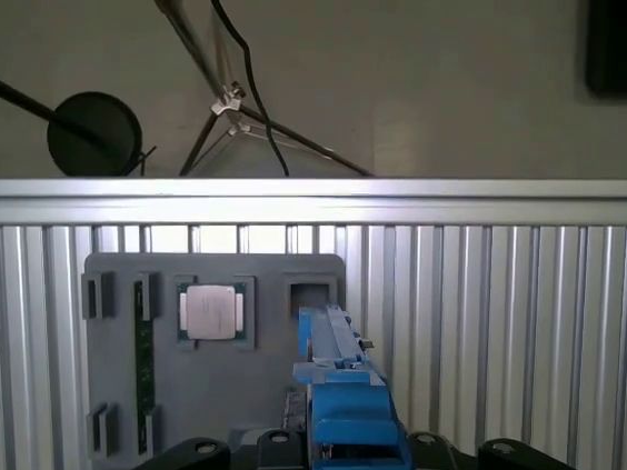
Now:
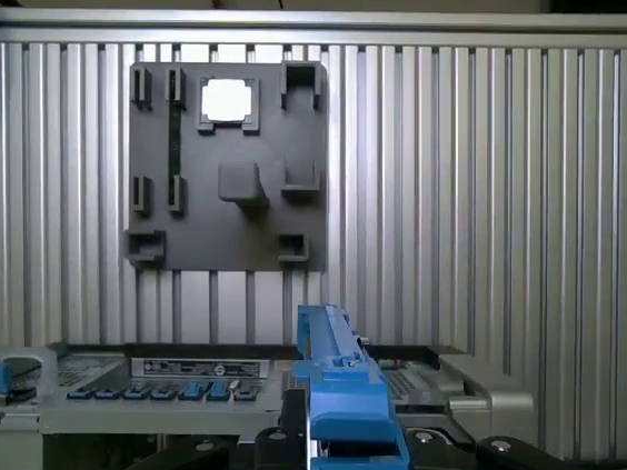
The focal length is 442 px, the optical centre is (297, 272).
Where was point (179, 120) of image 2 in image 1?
[151, 334]
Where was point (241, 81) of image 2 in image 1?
[231, 288]
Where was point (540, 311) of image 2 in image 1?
out of view
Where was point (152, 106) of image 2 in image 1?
[115, 316]
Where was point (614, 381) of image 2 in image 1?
out of view
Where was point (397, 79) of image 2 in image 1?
[435, 266]
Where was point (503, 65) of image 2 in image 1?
[574, 246]
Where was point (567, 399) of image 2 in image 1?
out of view
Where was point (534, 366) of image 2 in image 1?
out of view
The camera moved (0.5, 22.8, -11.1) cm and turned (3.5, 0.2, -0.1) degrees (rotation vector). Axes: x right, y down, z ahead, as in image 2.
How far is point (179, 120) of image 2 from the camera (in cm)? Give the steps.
In image 1: (151, 334)
Lens distortion: small
With the camera's turn undone = (151, 334) rotated by (-3.5, -0.2, 0.1) degrees = (148, 362)
Parallax in y = 362 - 120 = 242 px
Pixels from centre = 362 - 272 = 90 px
Depth = (focal length * move down - pixels from centre * move ahead) / parallax = (442 * 22.8 - 90 * (-11.1)) / 242 = (10077.6 - (-999)) / 242 = 11076.6 / 242 = 45.8 cm
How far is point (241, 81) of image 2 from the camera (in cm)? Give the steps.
In image 1: (231, 288)
Lens distortion: small
With the camera's turn undone = (231, 288) rotated by (-3.5, -0.2, 0.1) degrees = (229, 315)
Parallax in y = 315 - 81 = 234 px
Pixels from centre = 315 - 272 = 43 px
Depth = (focal length * move down - pixels from centre * move ahead) / parallax = (442 * 22.8 - 43 * (-11.1)) / 234 = (10077.6 - (-477.3)) / 234 = 10554.9 / 234 = 45.1 cm
